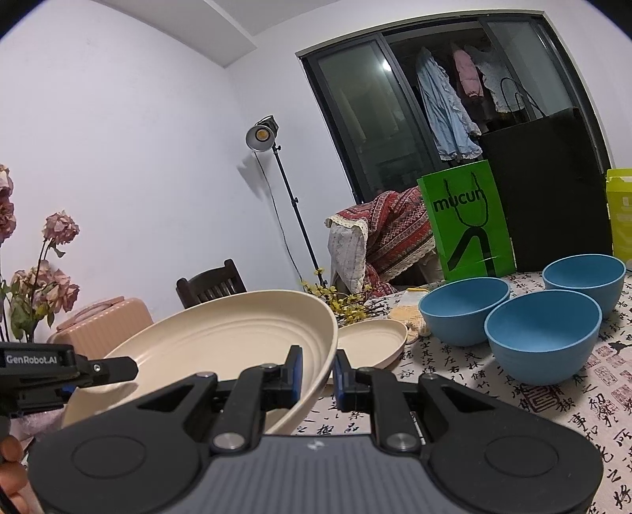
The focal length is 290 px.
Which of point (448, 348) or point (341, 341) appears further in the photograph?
point (341, 341)

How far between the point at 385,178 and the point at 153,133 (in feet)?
5.315

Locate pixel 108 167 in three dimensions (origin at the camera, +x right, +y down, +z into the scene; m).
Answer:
(-0.808, -0.456, 0.853)

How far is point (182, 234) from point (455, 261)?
1092mm

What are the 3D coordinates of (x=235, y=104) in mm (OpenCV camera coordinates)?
(-666, -1467, 1992)

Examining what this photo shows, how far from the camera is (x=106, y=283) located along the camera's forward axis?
78.2 centimetres

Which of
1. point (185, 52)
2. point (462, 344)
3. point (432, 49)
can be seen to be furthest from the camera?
point (432, 49)

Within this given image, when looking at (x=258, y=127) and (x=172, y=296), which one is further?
(x=258, y=127)

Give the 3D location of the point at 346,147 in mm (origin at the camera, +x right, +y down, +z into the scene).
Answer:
(216, -1029, 2026)

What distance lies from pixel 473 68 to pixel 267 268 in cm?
263.4

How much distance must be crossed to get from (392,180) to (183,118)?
1.518 meters

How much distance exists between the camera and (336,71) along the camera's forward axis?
189.4cm

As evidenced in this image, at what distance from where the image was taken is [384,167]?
2.052 meters

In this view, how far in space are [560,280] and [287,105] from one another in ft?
7.160

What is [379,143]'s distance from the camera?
2.008 meters

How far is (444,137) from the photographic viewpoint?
92.90 inches

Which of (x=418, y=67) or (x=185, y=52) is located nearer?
(x=185, y=52)

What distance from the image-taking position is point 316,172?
2007 millimetres

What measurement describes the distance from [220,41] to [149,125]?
124.3 centimetres

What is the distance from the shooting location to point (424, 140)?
1884mm

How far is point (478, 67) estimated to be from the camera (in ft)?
6.620

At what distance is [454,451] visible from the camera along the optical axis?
4.9 cm

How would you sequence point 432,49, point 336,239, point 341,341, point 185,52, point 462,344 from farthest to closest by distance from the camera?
point 432,49
point 185,52
point 336,239
point 341,341
point 462,344
